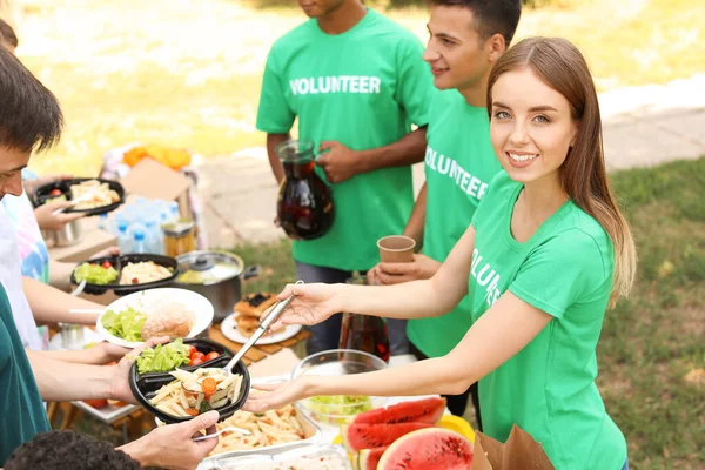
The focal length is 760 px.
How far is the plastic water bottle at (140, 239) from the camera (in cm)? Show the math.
Endpoints: (140, 228), (140, 253)
Physical size ≈ 14.7 cm
Apparent size = 253 − 228 = 25 px
Depth = focal length × physical size ÷ apparent size = 760 × 14.7 ÷ 25 = 446.9 cm
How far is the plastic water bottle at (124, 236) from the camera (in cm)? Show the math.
Endpoints: (124, 220), (125, 253)
Physical size ≈ 20.3 cm
Apparent size = √((125 − 124)² + (253 − 220)²) = 33 px
Depth = focal length × physical size ÷ apparent size = 760 × 20.3 ÷ 33 = 467.5 cm
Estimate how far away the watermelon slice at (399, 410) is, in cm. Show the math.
Endpoints: (355, 416), (442, 415)
Physical size ≈ 33.6 cm
Apparent size = √((442 − 355)² + (416 − 415)²) = 87 px
Depth = focal length × physical size ÷ apparent size = 760 × 33.6 ÷ 87 = 293.5 cm
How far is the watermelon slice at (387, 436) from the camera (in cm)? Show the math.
Endpoints: (346, 426), (431, 426)
Physical size ≈ 31.7 cm
Apparent size = 431 − 346 = 85 px
Depth = focal length × physical size ÷ apparent size = 760 × 31.7 ÷ 85 = 283.4 cm
